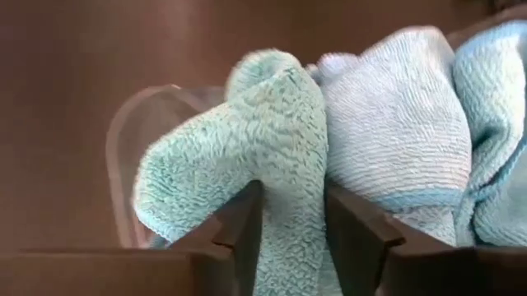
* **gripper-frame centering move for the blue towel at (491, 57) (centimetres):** right by 7.6 / up by 5.5
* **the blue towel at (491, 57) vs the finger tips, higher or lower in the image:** higher
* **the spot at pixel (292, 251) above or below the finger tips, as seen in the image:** below
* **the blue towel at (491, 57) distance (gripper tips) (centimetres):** 9.5
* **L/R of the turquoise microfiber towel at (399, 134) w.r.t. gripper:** right
